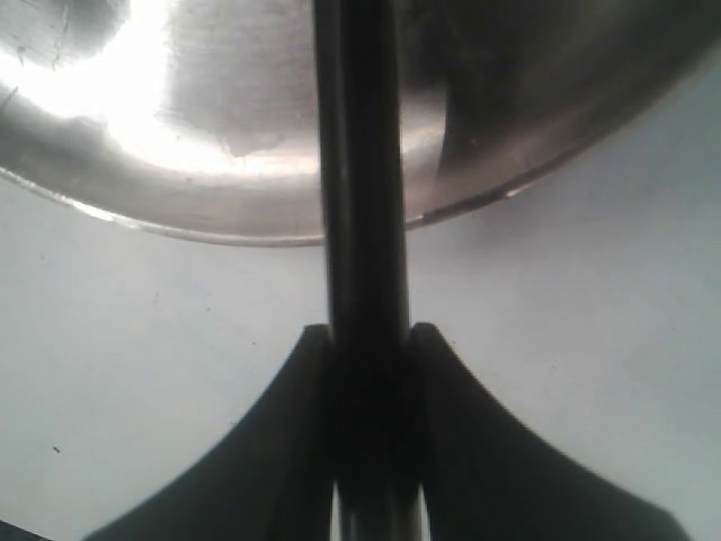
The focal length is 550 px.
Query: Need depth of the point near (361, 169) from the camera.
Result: 4.1 inches
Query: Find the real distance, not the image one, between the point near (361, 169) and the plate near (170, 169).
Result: 2.8 inches
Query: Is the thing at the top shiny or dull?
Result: Shiny
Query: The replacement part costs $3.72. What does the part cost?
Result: $3.72
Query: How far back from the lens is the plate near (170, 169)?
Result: 6.0 inches
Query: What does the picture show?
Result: A dark upright bar and black gripper fingers are seen over a pale surface with a round-edged metal dish on it.
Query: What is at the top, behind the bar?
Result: It is a round-edged metal dish or plate.
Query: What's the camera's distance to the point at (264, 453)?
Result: 2.9 inches
